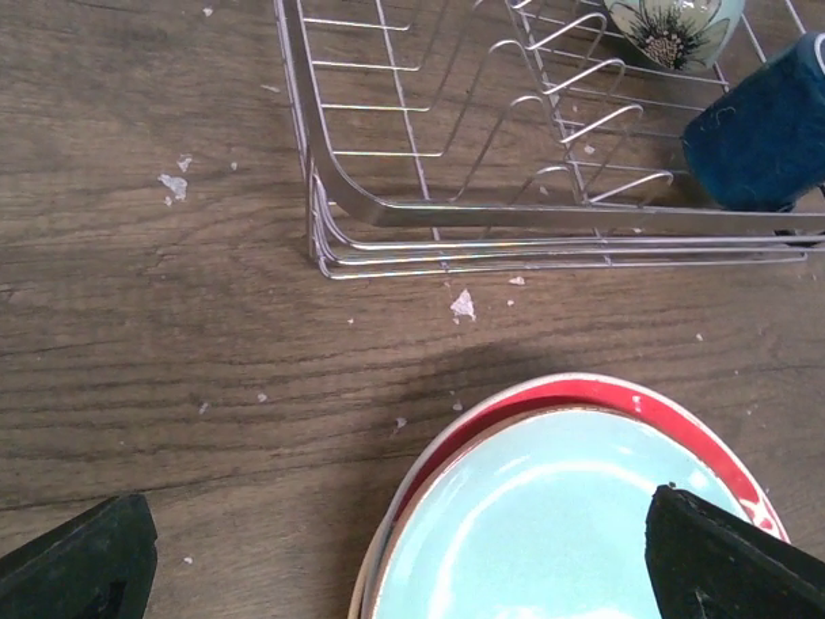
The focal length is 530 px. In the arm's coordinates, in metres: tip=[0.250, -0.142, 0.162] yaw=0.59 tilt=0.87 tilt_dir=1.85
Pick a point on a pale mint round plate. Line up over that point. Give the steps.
Pale mint round plate: pixel (516, 555)
Where the gripper would land: (280, 537)
Gap right in the picture ~ 0.095 m
Gap up in the picture ~ -0.009 m
Picture right, in the arm's axes = (cos(yaw), sin(yaw)) = (cos(0.59), sin(0.59)) = (0.831, 0.556)
Picture up, in the arm's axes = (-sin(yaw), cos(yaw)) = (-0.556, 0.831)
Move = gap right * picture right + gap up * picture up = 0.095 * (0.831, 0.556) + (-0.009) * (-0.556, 0.831) = (0.084, 0.045) m
New position = tip + move = (0.250, -0.142) + (0.084, 0.045) = (0.334, -0.097) m
Length of the move = sqrt(0.084**2 + 0.045**2) = 0.095 m
Lined up before moving (within 0.02 m)? 0.095 >= 0.02, so no
